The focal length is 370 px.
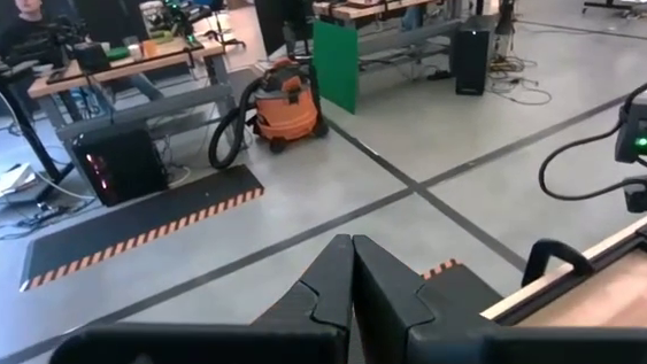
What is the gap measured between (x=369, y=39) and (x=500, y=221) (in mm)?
2107

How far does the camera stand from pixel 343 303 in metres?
0.065

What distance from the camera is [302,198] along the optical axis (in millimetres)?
2434

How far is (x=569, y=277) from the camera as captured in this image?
63.3 centimetres

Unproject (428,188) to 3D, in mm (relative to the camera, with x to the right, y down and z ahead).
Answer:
(660, 44, 2356)

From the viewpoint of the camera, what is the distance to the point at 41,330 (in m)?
1.770

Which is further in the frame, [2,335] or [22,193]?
[22,193]

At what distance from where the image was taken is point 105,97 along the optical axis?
247.7cm

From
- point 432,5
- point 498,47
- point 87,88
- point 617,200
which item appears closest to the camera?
point 617,200

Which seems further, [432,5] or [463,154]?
[432,5]

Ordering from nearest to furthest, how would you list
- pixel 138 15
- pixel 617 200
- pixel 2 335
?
1. pixel 2 335
2. pixel 617 200
3. pixel 138 15

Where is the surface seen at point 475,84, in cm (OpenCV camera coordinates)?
(138.2, -89.0, 339.8)

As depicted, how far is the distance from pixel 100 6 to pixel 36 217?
158.3 cm

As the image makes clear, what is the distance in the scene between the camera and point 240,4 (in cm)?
453.5

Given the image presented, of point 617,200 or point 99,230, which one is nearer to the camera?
point 617,200

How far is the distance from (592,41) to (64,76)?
5109 millimetres

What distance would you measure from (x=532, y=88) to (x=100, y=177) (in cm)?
361.3

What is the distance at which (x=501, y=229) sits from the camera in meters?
1.981

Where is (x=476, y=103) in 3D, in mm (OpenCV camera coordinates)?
(1341, -686, 3272)

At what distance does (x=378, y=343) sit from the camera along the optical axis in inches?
2.98

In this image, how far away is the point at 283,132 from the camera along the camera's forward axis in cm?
302.5

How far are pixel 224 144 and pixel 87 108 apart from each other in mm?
990

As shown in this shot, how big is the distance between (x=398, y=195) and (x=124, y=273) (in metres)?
1.649
